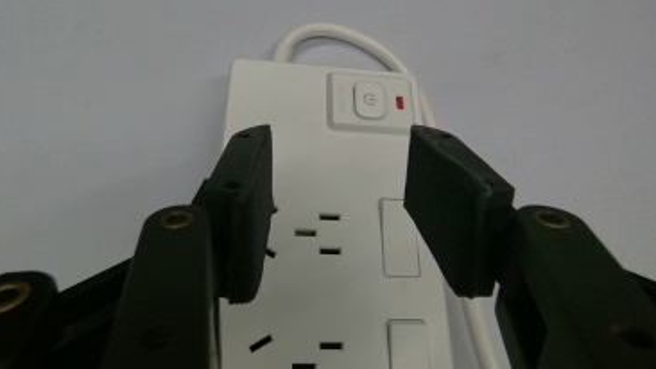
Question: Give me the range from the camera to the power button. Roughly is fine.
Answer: roughly 17 cm

